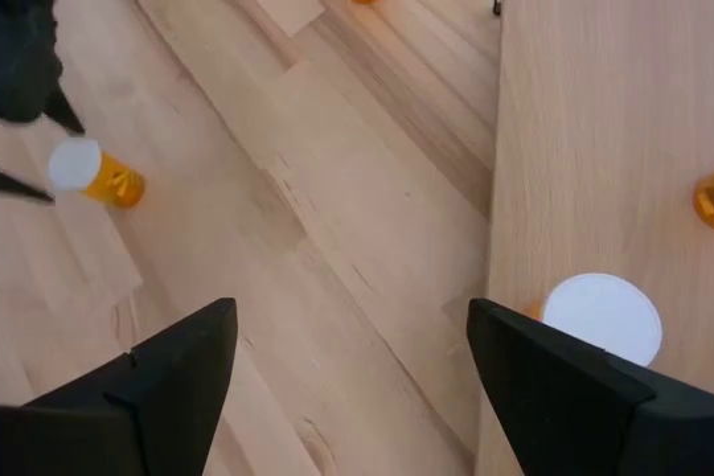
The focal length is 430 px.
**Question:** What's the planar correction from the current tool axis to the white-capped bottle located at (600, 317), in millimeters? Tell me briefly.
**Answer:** Shift 112 millimeters right and 39 millimeters down.

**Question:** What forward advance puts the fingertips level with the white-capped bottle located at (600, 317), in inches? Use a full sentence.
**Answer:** In the pointing direction, the distance still to close between the jaws and the white-capped bottle located at (600, 317) is 2.5 inches.

